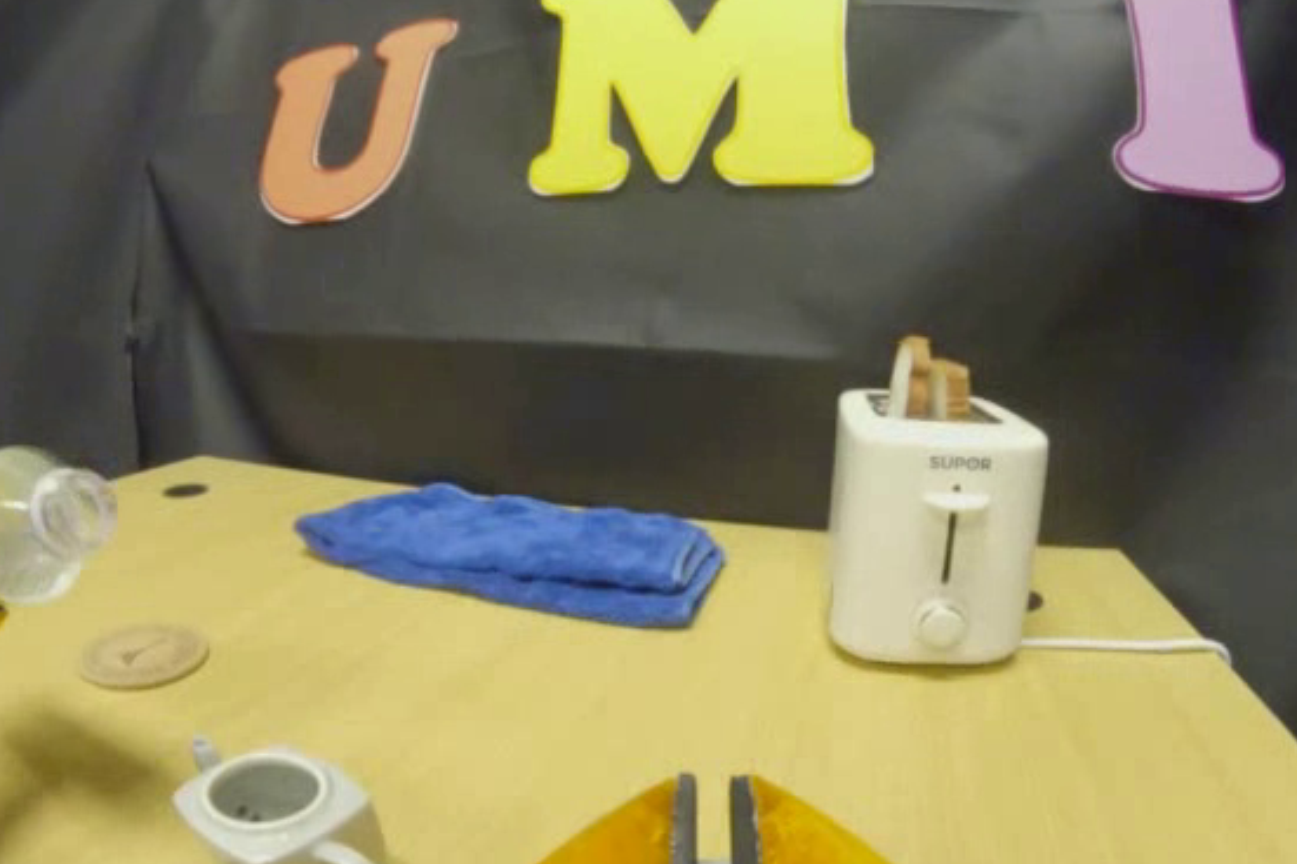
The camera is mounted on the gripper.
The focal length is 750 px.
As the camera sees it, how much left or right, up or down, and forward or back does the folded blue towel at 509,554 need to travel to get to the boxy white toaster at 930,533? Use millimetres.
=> Right: 282 mm, up: 35 mm, back: 141 mm
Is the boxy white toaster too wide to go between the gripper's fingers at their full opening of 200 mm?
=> No
